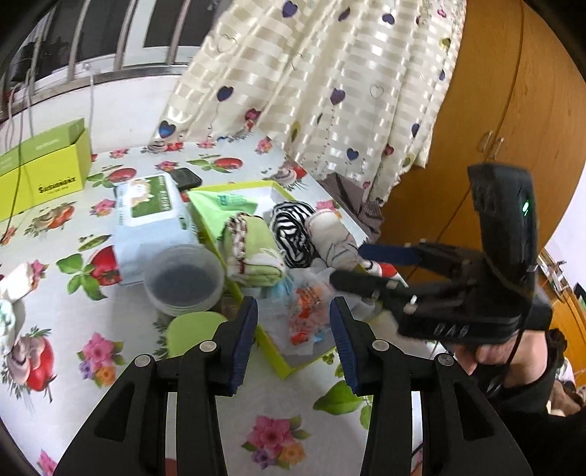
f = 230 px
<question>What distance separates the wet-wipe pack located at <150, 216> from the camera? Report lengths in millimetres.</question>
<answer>about 201 millimetres</answer>
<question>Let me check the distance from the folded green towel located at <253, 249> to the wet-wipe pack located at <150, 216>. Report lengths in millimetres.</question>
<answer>about 116 millimetres</answer>
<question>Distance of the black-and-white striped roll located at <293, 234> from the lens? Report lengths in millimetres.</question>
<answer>about 279 millimetres</answer>
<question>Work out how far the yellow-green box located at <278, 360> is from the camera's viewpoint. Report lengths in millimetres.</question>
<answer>about 170 millimetres</answer>
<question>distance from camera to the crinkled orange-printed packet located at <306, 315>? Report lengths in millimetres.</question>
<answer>about 176 millimetres</answer>
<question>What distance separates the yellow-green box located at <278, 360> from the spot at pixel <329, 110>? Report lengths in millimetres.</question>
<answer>about 759 millimetres</answer>
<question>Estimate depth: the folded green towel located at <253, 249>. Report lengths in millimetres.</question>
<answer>about 219 millimetres</answer>
